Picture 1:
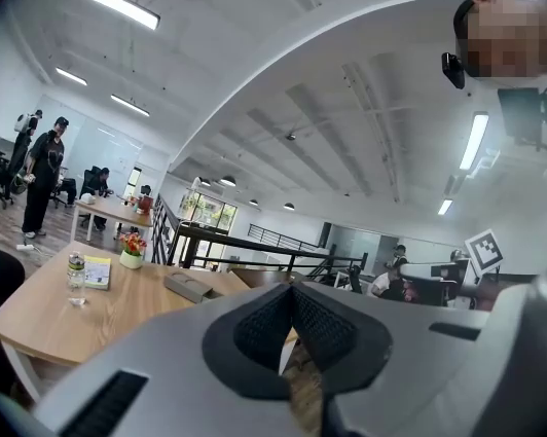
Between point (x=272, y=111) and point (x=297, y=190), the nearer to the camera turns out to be point (x=272, y=111).
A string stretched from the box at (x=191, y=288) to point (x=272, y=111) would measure 3.61 m.
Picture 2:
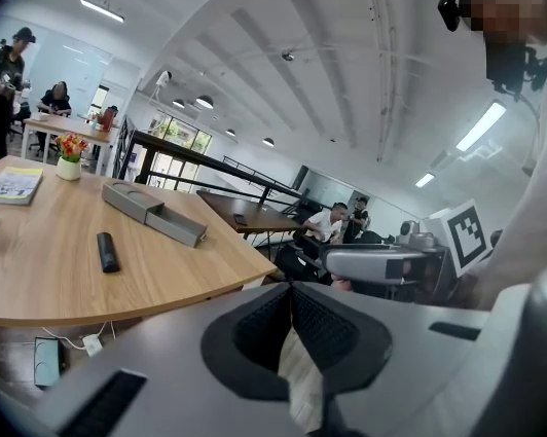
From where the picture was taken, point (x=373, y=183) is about 4.75 m away.
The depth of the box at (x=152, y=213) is 0.52 m.
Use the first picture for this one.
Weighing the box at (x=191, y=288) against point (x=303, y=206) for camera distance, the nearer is the box at (x=191, y=288).
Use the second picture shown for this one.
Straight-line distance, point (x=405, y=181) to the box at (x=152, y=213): 6.42 m.
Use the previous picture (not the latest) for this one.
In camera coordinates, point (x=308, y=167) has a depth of 4.81 m.
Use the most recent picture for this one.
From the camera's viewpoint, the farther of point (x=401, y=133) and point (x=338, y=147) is point (x=338, y=147).
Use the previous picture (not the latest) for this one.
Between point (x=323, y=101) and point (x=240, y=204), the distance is 5.56 m.
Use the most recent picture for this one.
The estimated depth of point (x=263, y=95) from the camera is 3.99 m.
